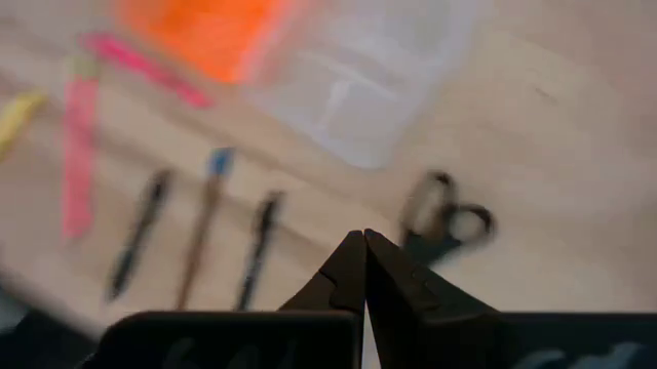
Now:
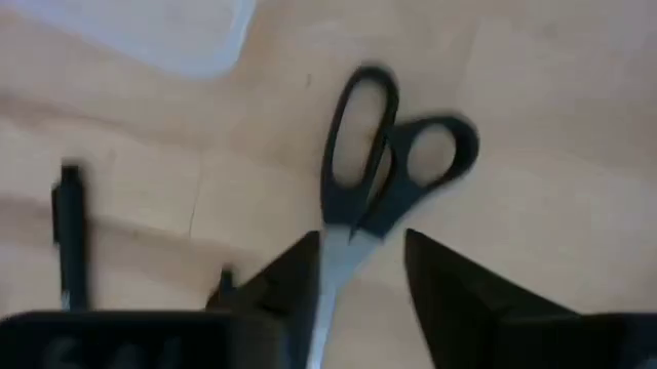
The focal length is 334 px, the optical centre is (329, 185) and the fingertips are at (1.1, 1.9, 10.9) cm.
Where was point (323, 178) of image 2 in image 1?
[405, 226]
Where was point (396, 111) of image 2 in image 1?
[455, 199]
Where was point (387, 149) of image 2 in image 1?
[442, 218]
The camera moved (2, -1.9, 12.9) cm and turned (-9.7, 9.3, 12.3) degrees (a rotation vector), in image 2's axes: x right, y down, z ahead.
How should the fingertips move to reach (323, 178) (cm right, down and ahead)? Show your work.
Match in image 1: (405, 226)
Lens distortion: small
Corrected for the turn = (405, 226) rotated by (9.7, -9.3, -12.3) degrees = (350, 158)
Disparity in x = 350 − 323 = 27 px
Pixels from centre = 350 − 329 = 21 px
Depth = (focal length × move right − pixels from centre × move ahead) / disparity = (334 × 2 − 21 × 12.9) / 27 = (668 − 270.9) / 27 = 397.1 / 27 = 14.7 cm
Right of the camera = (x − centre x) × depth / focal length = (323 − 329) × 14.7 / 334 = -0.3 cm
Down from the camera = (y − centre y) × depth / focal length = (178 − 185) × 14.7 / 334 = -0.3 cm
From the fingertips = (right, down, depth) − fingertips = (-0.3, -0.3, 14.7) − (1.1, 1.9, 10.9) = (-1.4, -2.2, 3.8) cm
Between the fingers? no
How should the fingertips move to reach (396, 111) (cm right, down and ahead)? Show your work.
Match in image 1: (455, 199)
Lens distortion: small, but the shift is too small to rely on once the turn is undone
Estimated depth ≈ 15.5 cm
Right of the camera = (x − centre x) × depth / focal length = (396 − 329) × 15.5 / 334 = 3.1 cm
Down from the camera = (y − centre y) × depth / focal length = (111 − 185) × 15.5 / 334 = -3.4 cm
From the fingertips = (right, down, depth) − fingertips = (3.1, -3.4, 15.5) − (1.1, 1.9, 10.9) = (2.0, -5.3, 4.6) cm
Between the fingers? no
